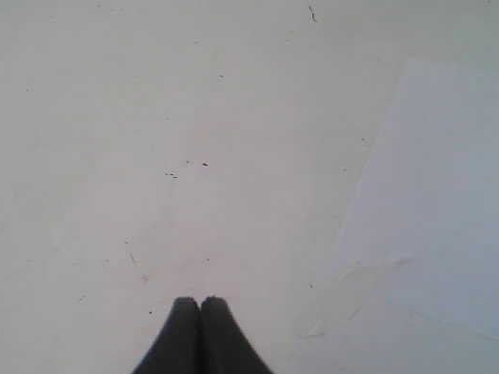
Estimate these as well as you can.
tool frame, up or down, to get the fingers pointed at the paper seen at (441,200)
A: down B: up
A
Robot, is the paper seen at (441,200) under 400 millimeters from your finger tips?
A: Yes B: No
A
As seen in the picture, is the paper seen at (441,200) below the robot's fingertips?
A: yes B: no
B
